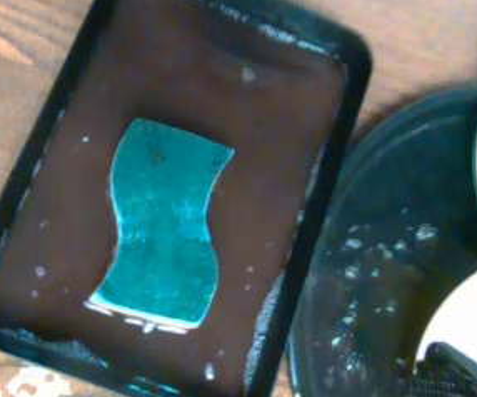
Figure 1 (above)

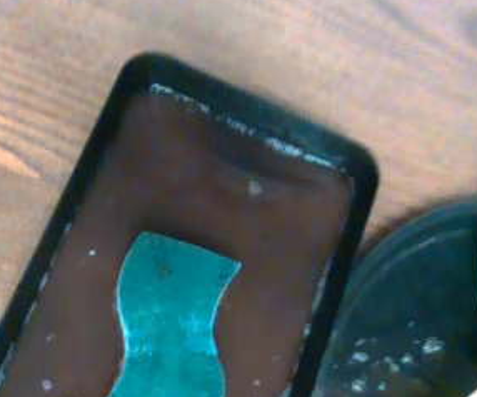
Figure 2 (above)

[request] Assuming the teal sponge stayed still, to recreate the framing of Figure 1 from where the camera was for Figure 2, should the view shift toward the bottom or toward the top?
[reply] toward the bottom
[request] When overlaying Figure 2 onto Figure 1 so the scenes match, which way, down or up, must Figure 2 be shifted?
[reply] up
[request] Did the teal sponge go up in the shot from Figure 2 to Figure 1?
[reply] yes
